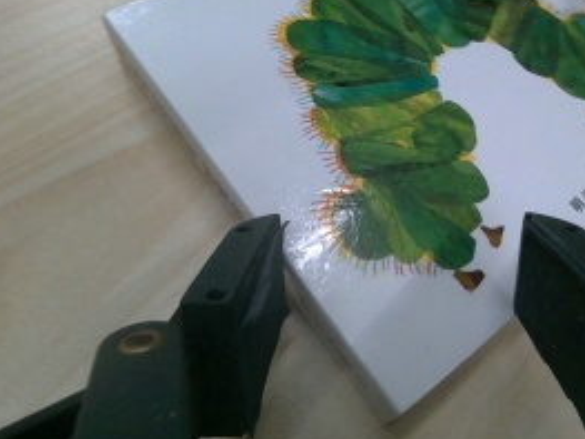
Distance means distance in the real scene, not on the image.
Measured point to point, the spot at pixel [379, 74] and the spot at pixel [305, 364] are 3.1 in apart.
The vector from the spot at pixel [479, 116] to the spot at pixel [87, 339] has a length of 4.4 in.
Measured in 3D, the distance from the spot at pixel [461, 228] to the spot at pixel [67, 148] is 4.1 in.
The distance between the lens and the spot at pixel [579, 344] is 2.8 in.
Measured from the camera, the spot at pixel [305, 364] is 4.4 in away.
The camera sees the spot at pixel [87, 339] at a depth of 4.5 in.
